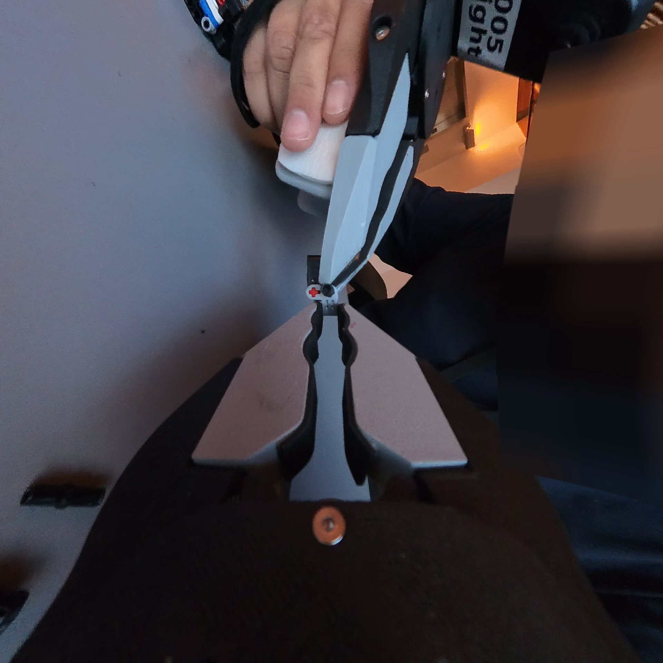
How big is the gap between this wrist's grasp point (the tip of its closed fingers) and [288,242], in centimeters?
11.1

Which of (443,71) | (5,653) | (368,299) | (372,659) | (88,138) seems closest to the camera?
(372,659)

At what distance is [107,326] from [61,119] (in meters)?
0.08

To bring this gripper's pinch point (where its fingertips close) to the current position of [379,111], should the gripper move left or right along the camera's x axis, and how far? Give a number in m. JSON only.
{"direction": "right", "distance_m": 0.019}

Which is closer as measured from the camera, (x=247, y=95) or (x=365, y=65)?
(x=365, y=65)

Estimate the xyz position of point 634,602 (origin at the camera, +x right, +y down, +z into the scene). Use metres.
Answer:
(0.214, 0.191, 0.196)

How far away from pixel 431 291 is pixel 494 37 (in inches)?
8.88

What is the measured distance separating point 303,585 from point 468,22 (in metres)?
0.24

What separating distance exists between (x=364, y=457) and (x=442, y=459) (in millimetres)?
19

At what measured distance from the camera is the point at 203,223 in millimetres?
153

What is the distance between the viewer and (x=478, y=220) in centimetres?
36.2

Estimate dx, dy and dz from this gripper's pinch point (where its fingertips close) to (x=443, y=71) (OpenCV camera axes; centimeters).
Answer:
(6.5, -13.5, 0.8)

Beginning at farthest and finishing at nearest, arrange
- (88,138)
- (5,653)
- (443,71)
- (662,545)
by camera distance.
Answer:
(662,545) > (443,71) > (88,138) > (5,653)

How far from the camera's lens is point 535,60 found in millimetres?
141

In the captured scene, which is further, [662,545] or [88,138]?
[662,545]

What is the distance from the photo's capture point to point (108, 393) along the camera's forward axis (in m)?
0.09

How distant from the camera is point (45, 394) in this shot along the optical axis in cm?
7.7

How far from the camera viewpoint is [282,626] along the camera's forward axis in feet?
0.13

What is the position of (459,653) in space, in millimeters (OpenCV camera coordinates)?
(17, 43, 37)

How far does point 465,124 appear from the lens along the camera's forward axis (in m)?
4.97

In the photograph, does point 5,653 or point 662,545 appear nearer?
point 5,653

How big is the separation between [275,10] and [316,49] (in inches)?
1.61

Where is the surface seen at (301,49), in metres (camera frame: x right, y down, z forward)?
(-0.014, -0.130, 0.128)

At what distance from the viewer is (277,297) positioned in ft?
0.65

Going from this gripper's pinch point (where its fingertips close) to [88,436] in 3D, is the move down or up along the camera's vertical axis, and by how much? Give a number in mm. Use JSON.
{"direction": "down", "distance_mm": 46}

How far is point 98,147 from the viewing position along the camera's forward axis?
0.369ft

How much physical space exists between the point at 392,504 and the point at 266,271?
0.560ft
